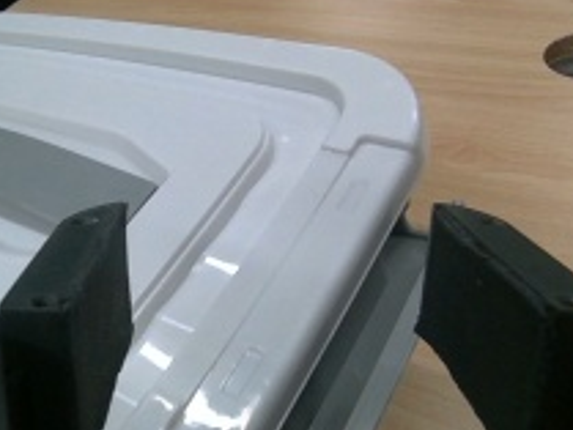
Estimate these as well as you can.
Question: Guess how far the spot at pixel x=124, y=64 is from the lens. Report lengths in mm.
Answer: 233 mm

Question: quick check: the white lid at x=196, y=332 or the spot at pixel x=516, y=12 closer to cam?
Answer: the white lid at x=196, y=332

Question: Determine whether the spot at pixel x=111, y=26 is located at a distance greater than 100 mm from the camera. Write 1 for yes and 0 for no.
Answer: 1

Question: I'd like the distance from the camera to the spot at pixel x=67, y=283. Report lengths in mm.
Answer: 72 mm

